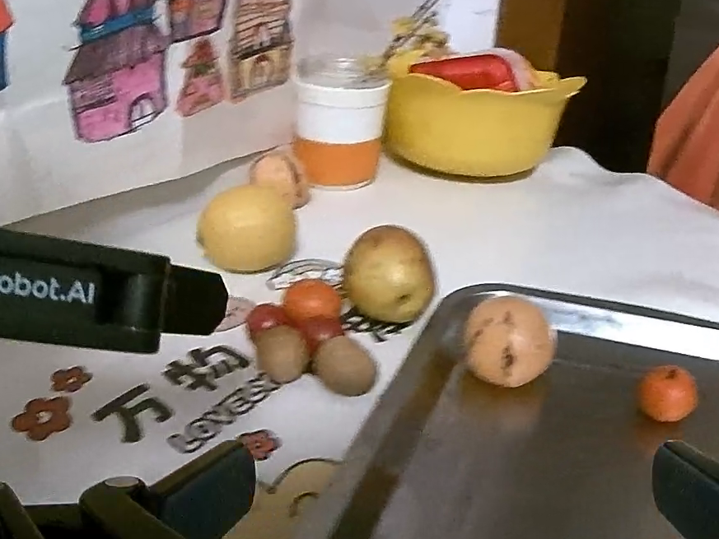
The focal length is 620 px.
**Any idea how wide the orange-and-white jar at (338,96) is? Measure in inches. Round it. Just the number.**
3

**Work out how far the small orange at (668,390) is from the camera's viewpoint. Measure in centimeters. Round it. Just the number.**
28

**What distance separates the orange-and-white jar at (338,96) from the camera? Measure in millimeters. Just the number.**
472

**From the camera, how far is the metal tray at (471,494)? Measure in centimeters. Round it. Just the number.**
24

